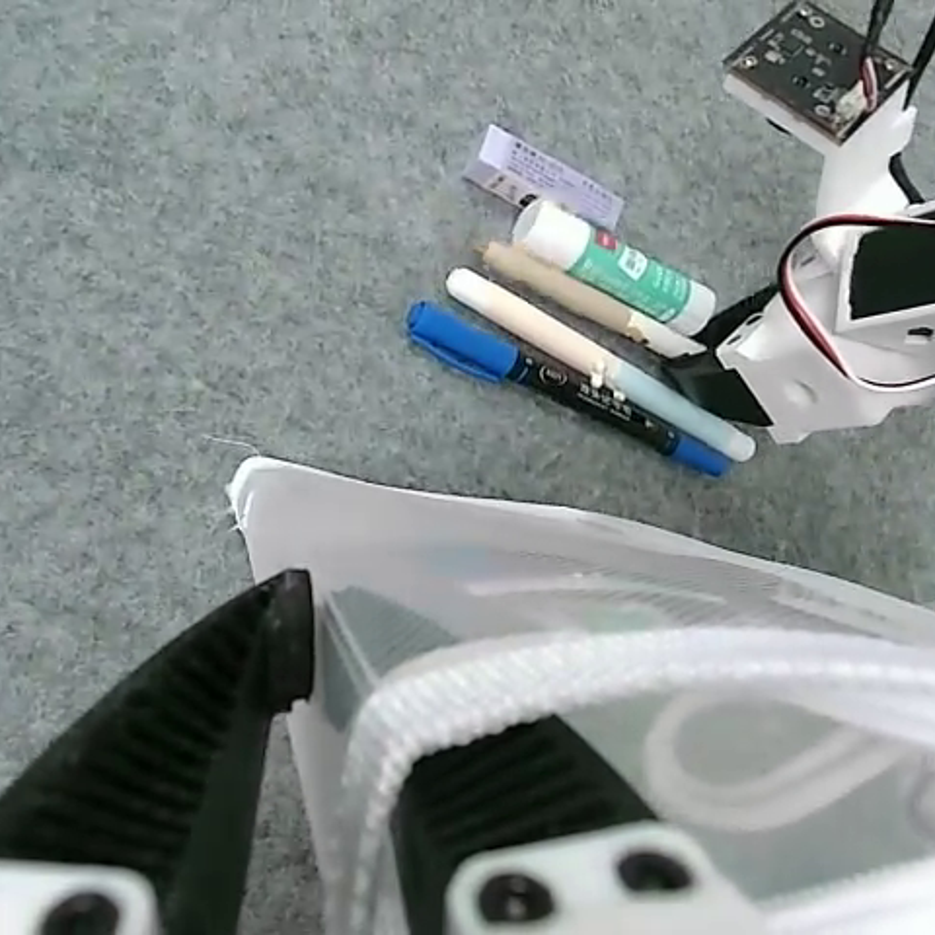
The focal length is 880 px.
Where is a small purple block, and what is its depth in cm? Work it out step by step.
Position in the image: (542, 176)
Endpoints: (479, 151), (614, 224)
Size in the image = sqrt((614 - 479)^2 + (224 - 151)^2) = 153 px
Actual size ≈ 5.7 cm
Depth = focal length * actual size / size in the image = 880 * 5.7 / 153 = 32.8 cm
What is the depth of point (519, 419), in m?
0.302
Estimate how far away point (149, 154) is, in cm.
26.8
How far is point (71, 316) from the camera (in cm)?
25.7
